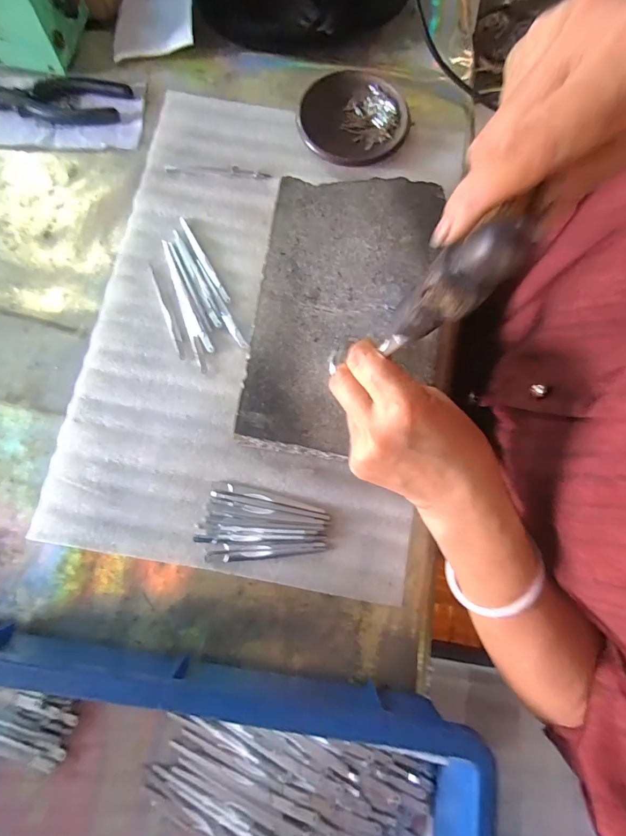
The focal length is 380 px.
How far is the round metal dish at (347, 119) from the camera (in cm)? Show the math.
Endpoints: (297, 119), (411, 120)
Physical size ~ 12.0 cm
Apparent size = sqrt((411 - 297)**2 + (120 - 119)**2) = 114 px
Distance from the camera = focal length * physical size / apparent size = 380 * 12.0 / 114 = 40.0 cm
